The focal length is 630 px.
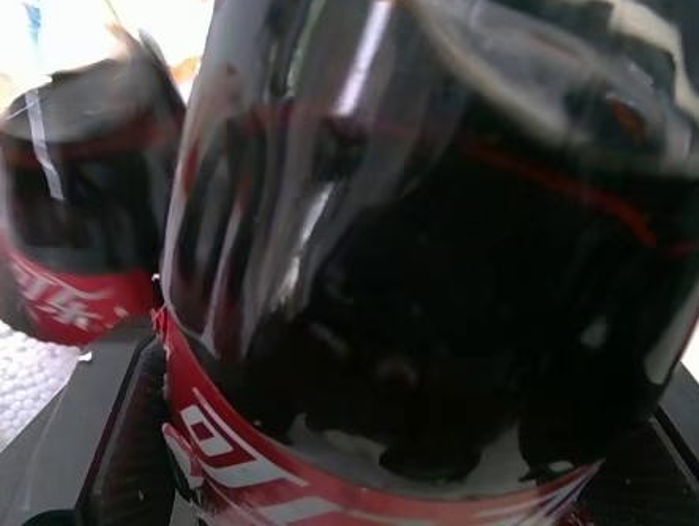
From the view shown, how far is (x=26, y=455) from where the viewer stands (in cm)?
6.0

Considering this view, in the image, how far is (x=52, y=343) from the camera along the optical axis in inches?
5.38

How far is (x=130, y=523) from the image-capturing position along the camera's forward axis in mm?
64

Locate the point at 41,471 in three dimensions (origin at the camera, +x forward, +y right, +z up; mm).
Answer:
(58, -30, -20)

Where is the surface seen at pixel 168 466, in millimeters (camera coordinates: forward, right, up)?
(75, -22, -25)

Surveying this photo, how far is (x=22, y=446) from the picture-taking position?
61mm

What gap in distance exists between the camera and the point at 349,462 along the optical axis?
0.183ft

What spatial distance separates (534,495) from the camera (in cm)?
6.3

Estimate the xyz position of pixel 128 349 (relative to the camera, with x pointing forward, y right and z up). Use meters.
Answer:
(0.072, -0.026, -0.010)

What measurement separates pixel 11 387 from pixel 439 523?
10.5cm

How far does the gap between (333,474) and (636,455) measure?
35 mm

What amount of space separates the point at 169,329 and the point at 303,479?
22mm

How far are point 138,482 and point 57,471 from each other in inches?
0.40

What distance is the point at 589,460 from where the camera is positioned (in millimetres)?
65

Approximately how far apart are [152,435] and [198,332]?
0.019 meters

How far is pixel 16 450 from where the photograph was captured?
0.061 meters

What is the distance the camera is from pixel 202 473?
6.6cm
